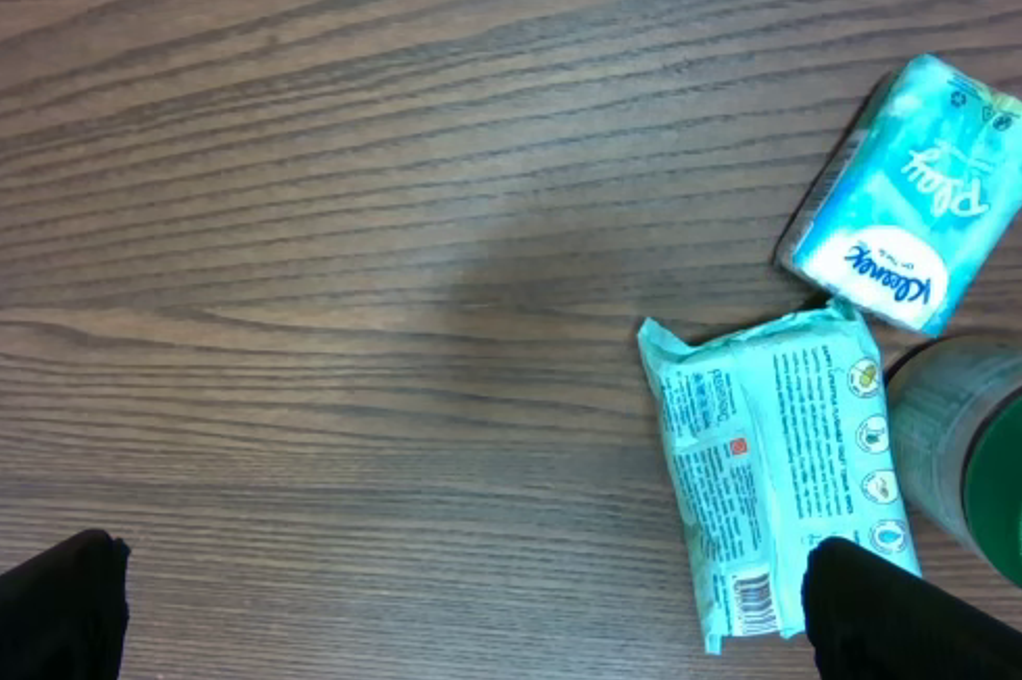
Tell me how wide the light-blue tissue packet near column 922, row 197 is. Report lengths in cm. Probably around 5.6 centimetres.
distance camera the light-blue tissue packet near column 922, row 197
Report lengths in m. That's 0.206 metres.
